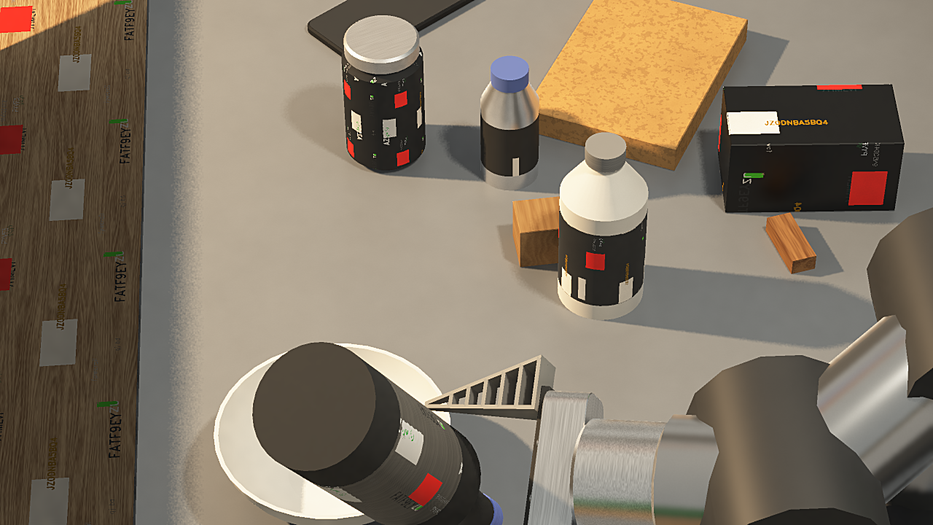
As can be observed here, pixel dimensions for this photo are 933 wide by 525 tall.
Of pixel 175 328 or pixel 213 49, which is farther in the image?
pixel 213 49

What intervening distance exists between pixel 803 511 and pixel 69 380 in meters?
1.428

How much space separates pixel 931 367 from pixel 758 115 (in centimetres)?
55.3

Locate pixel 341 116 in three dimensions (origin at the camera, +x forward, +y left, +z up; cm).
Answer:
(205.1, 10.4, 12.2)

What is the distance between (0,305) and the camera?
9.016ft

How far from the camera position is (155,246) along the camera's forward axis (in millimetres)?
1940

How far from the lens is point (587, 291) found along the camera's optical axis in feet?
6.092

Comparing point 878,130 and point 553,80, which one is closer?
point 878,130

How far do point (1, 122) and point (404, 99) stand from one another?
114.8cm

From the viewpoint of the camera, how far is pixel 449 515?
1.537 m

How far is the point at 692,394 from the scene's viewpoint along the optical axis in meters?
1.819

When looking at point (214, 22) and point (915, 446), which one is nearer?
point (915, 446)

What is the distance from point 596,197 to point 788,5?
0.434 meters

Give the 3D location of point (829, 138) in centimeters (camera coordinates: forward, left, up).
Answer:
(191.4, -28.2, 9.6)

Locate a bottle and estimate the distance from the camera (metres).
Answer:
(367, 440), 1.395 metres

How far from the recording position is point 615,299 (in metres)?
1.862

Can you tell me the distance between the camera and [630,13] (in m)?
2.108

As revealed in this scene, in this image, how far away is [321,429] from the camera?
1.400m
